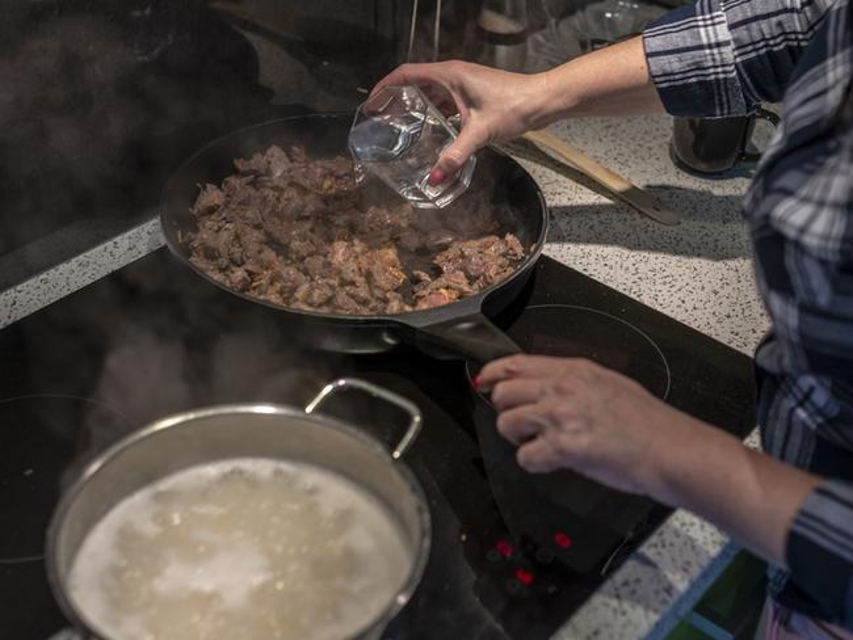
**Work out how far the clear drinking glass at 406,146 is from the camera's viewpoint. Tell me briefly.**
Its depth is about 106.2 cm.

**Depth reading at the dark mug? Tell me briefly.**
Depth: 119.2 cm.

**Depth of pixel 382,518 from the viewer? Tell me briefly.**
Roughly 79.0 cm from the viewpoint.

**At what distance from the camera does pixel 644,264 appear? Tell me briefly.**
It's roughly 110.6 cm from the lens.

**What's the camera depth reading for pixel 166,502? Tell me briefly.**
The camera is 79.5 cm from pixel 166,502.

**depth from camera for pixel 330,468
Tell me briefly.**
It's roughly 80.5 cm from the lens.

